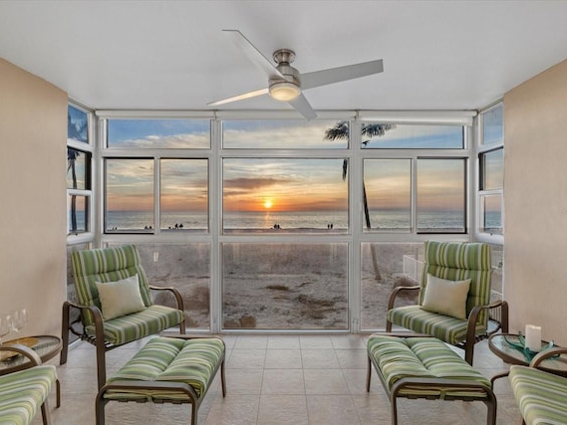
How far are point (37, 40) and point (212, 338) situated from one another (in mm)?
2452

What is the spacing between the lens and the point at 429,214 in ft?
13.4

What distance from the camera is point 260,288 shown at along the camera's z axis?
162 inches

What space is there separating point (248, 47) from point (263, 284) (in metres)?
2.92

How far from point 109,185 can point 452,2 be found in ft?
12.6

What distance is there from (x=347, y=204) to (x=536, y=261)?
6.16ft

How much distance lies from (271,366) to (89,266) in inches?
76.4

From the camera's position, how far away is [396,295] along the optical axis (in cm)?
345

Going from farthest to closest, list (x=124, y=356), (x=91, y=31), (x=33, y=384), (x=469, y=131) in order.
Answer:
(x=469, y=131), (x=124, y=356), (x=91, y=31), (x=33, y=384)

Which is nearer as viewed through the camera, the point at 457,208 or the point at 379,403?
the point at 379,403

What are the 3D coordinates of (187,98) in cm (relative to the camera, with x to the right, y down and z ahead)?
(-98, -117, 346)

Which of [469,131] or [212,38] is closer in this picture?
[212,38]

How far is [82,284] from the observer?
3064mm

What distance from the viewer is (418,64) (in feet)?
8.81

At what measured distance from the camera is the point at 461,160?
410 centimetres

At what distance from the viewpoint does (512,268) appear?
3309mm

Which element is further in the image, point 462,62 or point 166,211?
point 166,211

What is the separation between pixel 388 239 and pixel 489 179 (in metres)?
1.31

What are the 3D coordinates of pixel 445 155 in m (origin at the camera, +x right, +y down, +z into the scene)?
(1.93, -0.67, 4.02)

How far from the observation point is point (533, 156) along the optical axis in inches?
119

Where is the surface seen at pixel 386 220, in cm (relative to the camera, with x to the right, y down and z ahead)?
(122, 10, 404)

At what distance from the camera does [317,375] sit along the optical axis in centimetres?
295

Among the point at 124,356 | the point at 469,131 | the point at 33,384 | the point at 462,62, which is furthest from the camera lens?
the point at 469,131
